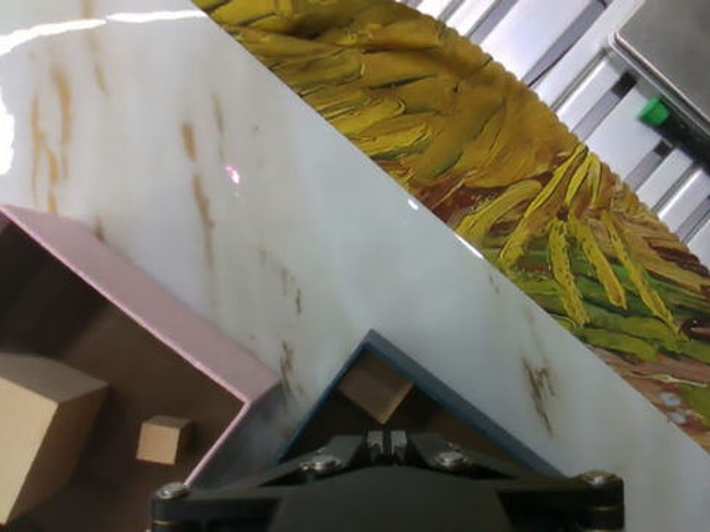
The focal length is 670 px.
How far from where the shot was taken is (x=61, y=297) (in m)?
0.375

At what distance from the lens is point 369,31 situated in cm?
36.4

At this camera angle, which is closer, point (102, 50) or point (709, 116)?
point (709, 116)

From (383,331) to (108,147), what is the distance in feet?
0.596

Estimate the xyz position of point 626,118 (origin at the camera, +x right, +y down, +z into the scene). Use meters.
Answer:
(0.150, -0.081, 0.361)

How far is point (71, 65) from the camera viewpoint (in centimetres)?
37.7

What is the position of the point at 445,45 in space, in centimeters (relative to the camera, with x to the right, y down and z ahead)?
(4.9, -12.0, 35.9)

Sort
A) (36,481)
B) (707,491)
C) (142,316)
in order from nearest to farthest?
(142,316), (36,481), (707,491)

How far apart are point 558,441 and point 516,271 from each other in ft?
0.312

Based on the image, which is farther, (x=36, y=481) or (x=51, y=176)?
(x=51, y=176)

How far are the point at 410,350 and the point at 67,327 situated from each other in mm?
186

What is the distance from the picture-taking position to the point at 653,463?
1.162ft

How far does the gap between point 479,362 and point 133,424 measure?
19.0 centimetres

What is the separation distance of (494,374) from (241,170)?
17.8 centimetres

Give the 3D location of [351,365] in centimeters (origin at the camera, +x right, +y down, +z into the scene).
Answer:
(-0.2, 5.0, 33.2)

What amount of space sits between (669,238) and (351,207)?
17.5 cm

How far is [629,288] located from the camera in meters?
0.357

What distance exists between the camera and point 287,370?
0.369 meters

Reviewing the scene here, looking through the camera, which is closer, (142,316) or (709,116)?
(142,316)

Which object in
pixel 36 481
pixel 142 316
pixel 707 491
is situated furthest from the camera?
pixel 707 491

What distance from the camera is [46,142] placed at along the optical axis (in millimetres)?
379

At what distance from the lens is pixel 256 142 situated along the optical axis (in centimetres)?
37.1

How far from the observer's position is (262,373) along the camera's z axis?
1.159ft
